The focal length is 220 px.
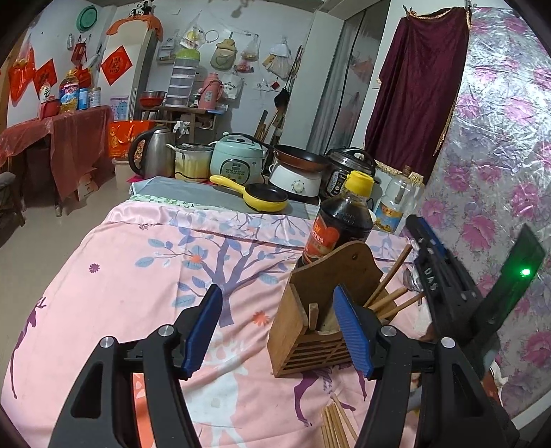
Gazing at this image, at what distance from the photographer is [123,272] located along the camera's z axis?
328mm

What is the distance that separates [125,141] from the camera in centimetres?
143.6

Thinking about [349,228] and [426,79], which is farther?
[426,79]

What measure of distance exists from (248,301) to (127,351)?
1.010 feet

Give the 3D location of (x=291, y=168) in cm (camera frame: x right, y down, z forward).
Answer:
(6.3, -22.4, 85.8)

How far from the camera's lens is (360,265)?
256 mm

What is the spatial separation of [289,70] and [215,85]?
0.83 m

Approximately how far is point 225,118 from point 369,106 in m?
1.58

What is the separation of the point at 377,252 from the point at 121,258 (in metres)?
0.69

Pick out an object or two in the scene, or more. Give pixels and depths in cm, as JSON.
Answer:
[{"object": "wooden holder", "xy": [313, 331], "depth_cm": 21.0}]

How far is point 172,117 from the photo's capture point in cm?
170.1

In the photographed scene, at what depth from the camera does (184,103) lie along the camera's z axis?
167.5cm

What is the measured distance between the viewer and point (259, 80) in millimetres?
1942

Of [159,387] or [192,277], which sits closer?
[159,387]

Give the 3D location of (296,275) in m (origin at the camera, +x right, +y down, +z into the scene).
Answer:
(0.024, 0.057, 0.238)

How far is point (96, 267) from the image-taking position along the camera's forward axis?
31.1 centimetres

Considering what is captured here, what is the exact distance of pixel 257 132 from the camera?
2239 millimetres
